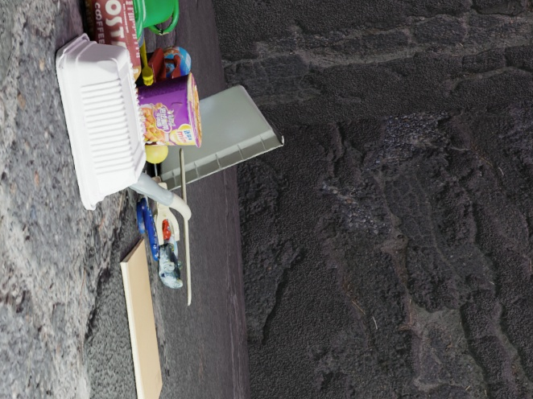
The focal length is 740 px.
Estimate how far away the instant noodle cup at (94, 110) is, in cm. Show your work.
Opposite edges: (84, 33), (115, 193)
Physical size ≈ 17.6 cm
Size in the image = √((115 − 84)² + (193 − 33)²) = 163 px
Depth = focal length × physical size / size in the image = 740 × 17.6 / 163 = 79.9 cm
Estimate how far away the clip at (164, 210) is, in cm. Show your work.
Opposite edges: (159, 178), (167, 242)
Physical size ≈ 10.0 cm
Size in the image = √((167 − 159)² + (242 − 178)²) = 64 px
Depth = focal length × physical size / size in the image = 740 × 10.0 / 64 = 115.6 cm
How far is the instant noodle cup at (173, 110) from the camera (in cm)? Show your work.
Opposite edges: (189, 73), (189, 146)
Physical size ≈ 10.6 cm
Size in the image = 146 − 73 = 73 px
Depth = focal length × physical size / size in the image = 740 × 10.6 / 73 = 107.5 cm
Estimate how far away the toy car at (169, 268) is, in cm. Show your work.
Opposite edges: (164, 244), (173, 289)
Physical size ≈ 7.1 cm
Size in the image = √((173 − 164)² + (289 − 244)²) = 46 px
Depth = focal length × physical size / size in the image = 740 × 7.1 / 46 = 114.2 cm
